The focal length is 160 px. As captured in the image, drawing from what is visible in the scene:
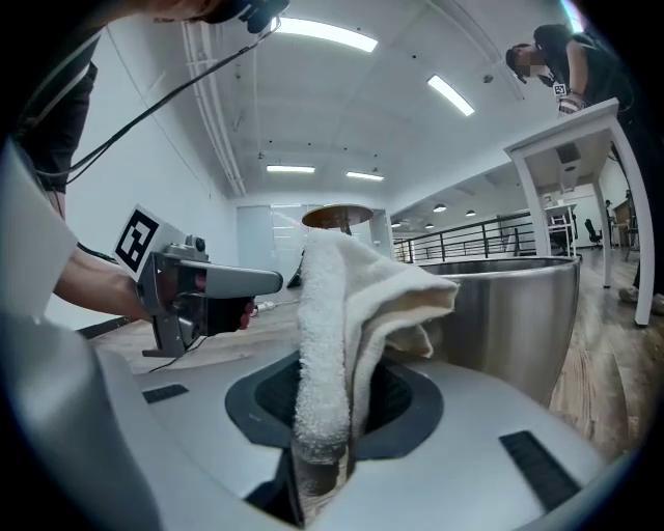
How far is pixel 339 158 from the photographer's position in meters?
4.145

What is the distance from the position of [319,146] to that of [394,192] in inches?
125.96

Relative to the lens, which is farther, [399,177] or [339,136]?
[399,177]

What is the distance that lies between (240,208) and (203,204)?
1.689 metres

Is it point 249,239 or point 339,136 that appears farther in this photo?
point 249,239

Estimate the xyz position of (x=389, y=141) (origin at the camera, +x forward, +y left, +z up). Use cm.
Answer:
(362.7, -158.6, 355.4)

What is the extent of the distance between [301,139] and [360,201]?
2843 millimetres

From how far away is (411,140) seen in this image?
3.471 metres

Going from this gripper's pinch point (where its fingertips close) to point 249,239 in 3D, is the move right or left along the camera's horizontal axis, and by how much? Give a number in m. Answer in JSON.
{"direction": "left", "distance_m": 2.466}

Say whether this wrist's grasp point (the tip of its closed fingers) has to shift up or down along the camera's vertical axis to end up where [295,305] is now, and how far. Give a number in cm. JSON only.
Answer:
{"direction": "down", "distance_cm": 29.1}

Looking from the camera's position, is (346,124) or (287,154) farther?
(287,154)

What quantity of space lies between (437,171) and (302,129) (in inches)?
150.27

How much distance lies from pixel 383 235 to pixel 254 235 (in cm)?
442.2

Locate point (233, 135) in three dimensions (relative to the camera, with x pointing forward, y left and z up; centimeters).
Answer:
(253.1, 223.5, 293.1)

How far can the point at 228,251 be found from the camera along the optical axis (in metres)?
3.776

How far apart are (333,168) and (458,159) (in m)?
3.632

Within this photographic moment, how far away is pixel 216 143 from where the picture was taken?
201.6 cm

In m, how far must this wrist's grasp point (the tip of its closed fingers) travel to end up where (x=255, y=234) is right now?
4.867

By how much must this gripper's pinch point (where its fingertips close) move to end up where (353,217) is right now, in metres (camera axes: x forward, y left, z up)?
(1.142, -0.167, 0.456)

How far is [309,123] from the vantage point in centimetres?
295.2

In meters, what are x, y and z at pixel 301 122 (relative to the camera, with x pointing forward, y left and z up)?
(2.884, 0.765, 3.380)

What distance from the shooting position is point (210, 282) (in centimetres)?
12.2

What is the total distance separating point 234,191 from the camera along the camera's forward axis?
12.421 ft

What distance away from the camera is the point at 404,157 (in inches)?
169.12

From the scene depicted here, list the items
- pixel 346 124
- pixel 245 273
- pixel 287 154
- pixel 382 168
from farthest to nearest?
pixel 382 168
pixel 287 154
pixel 346 124
pixel 245 273

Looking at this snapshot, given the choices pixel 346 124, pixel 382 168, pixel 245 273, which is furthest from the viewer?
pixel 382 168

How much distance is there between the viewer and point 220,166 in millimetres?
3167
